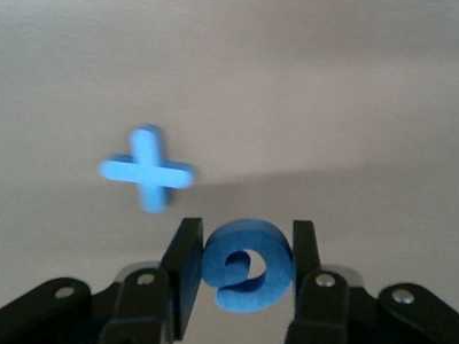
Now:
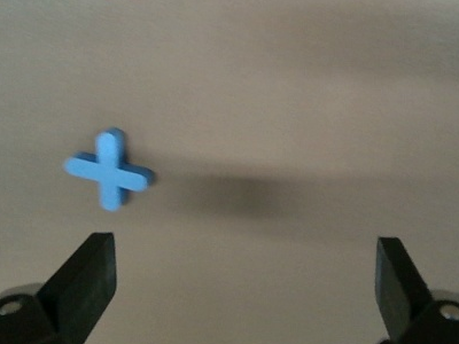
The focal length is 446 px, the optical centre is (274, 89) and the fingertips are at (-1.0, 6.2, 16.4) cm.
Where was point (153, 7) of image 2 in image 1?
out of view
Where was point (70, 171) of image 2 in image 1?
[107, 176]
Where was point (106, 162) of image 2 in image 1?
[144, 161]
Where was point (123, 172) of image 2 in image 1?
[164, 169]
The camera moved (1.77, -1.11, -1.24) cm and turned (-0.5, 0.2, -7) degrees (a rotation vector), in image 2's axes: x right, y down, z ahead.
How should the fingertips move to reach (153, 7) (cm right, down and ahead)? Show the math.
In image 1: out of view, so can't triangulate
Depth by eye ≈ 19.7 cm
Right of the camera = (x − centre x) × depth / focal length = (153 − 274) × 19.7 / 446 = -5.3 cm
Down from the camera = (y − centre y) × depth / focal length = (7 − 89) × 19.7 / 446 = -3.6 cm
Offset = (right, down, depth) − fingertips = (-5.3, -3.6, 19.7) − (-1.0, 6.2, 16.4) = (-4.3, -9.8, 3.3) cm
If I closed now, would that point be between the fingertips? no
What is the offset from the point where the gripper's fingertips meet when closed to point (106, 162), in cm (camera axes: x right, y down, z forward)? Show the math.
In image 1: (144, 161)
Lens distortion: small
With the camera's turn undone = (144, 161) rotated by (0.5, -0.2, 7) degrees = (135, 141)
Disparity in x = 135 − 106 = 29 px
Pixels from centre = 135 − 274 = -139 px
Depth = (focal length × move right − pixels from centre × move ahead) / disparity = (446 × 1.77 − (-139) × (-1.24)) / 29 = (789.42 − 172.36) / 29 = 617.06 / 29 = 21.3 cm
Right of the camera = (x − centre x) × depth / focal length = (106 − 274) × 21.3 / 446 = -8.0 cm
Down from the camera = (y − centre y) × depth / focal length = (162 − 89) × 21.3 / 446 = 3.5 cm
Offset = (right, down, depth) − fingertips = (-8.0, 3.5, 21.3) − (-1.0, 6.2, 16.4) = (-7.0, -2.7, 4.9) cm
If I closed now, would that point be between the fingertips? no
